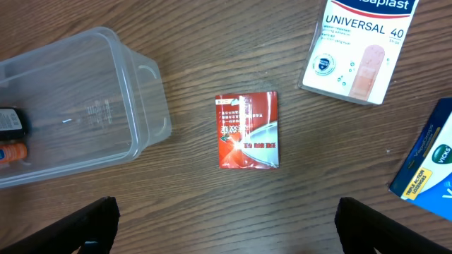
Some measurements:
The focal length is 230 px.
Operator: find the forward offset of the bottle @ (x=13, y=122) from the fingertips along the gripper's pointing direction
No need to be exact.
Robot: 245 mm
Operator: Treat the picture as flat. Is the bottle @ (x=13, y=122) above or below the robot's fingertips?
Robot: above
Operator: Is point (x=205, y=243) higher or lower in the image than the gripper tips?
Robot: lower
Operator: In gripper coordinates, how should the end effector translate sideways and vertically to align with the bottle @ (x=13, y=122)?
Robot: left by 326 mm, down by 69 mm
